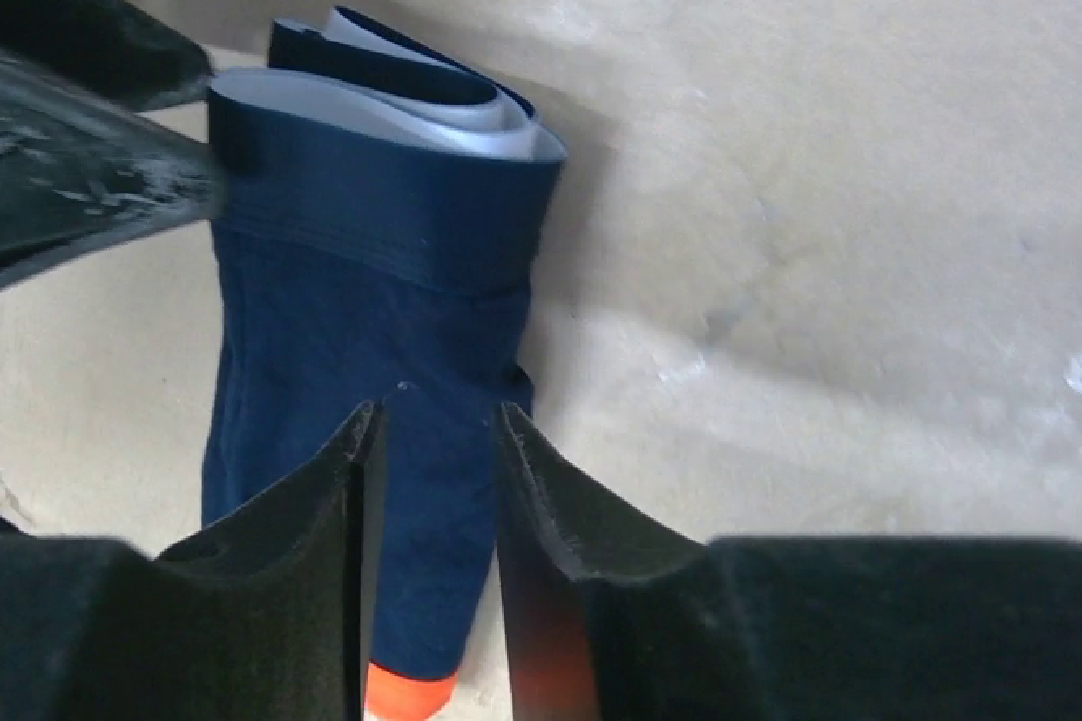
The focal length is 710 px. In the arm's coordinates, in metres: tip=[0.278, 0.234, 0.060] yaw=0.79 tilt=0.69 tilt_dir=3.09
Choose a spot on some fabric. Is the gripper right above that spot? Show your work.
Fabric: pixel (391, 161)
Going straight down, the gripper lands at: (493, 367)
Offset right in the image ≈ -0.015 m
Offset up in the image ≈ 0.051 m
Image right, in the arm's axes = (cos(yaw), sin(yaw)) = (cos(0.79), sin(0.79)) = (0.704, 0.710)
Image up, in the arm's axes = (-sin(yaw), cos(yaw)) = (-0.710, 0.704)
Move = offset right × image right + offset up × image up = -0.015 × (0.704, 0.710) + 0.051 × (-0.710, 0.704) = (-0.047, 0.025) m
Target = tip + move = (0.278, 0.234) + (-0.047, 0.025) = (0.231, 0.259) m
Length of the move = √((-0.047)² + 0.025²) = 0.053 m
Lined up (within 0.02 m)? 0.053 ≥ 0.02, so no
